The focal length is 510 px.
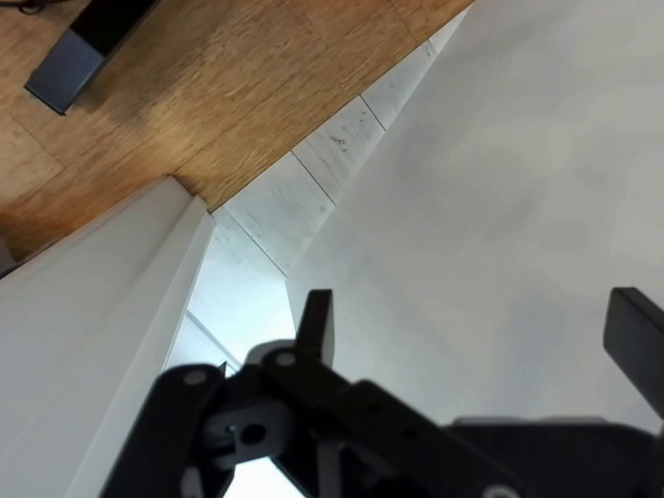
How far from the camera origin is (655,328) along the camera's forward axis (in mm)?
125

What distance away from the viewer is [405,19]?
1.169 meters

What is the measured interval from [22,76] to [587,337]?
1.190 metres

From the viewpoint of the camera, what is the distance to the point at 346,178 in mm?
1232

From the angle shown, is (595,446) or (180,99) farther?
(180,99)

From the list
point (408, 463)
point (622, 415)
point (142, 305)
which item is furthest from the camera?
point (142, 305)

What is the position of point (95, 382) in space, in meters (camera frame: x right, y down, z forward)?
(-0.175, 0.100, 0.395)

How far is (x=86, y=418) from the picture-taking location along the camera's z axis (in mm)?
359

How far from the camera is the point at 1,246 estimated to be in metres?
1.076

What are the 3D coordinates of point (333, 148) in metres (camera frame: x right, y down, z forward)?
(0.006, -0.239, 1.211)

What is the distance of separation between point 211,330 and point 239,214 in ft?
0.984

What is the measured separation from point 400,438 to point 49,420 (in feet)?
1.058

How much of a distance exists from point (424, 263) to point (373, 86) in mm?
670

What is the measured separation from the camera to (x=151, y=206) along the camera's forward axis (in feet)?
2.862

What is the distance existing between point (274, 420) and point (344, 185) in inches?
44.80

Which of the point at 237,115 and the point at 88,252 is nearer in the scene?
the point at 88,252

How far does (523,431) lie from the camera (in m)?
0.091

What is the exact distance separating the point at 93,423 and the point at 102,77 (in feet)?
3.159

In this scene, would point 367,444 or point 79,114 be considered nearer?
point 367,444

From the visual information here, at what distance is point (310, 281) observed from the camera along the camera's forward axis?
3.545 ft

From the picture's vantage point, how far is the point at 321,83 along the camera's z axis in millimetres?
1184

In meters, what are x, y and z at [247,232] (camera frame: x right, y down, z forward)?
(-0.199, -0.041, 1.240)

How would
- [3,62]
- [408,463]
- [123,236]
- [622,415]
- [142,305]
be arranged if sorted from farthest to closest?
[3,62], [123,236], [142,305], [622,415], [408,463]
